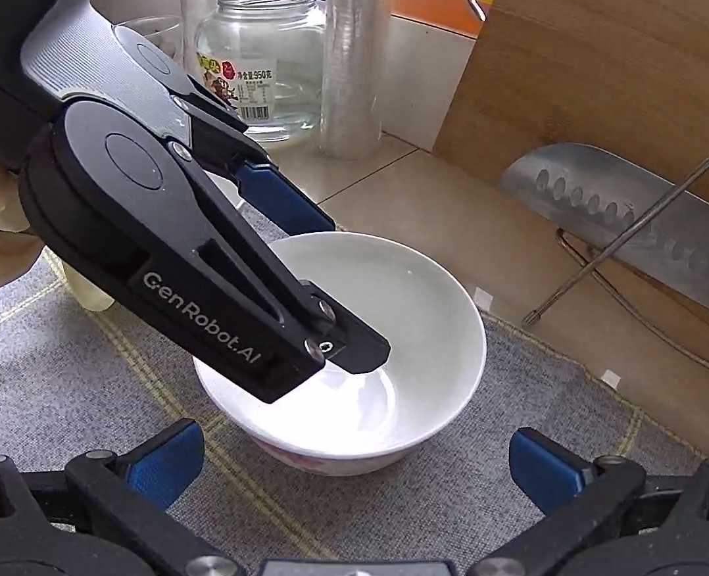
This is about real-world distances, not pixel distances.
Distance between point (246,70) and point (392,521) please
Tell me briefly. The distance from point (246,70) to point (392,521) is 0.310 m.
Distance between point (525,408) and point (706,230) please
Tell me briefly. The distance from point (525,408) to point (706,230) is 0.124 m.
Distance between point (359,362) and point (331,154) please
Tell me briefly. The distance from point (359,362) to point (331,154) is 0.254 m.
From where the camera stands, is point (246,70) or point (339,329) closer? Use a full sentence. Between point (246,70) and point (339,329), the lens is nearest to point (339,329).
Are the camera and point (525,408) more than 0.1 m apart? yes
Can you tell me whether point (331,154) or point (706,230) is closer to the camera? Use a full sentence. Checking point (331,154) against point (706,230), the one with less depth is point (706,230).
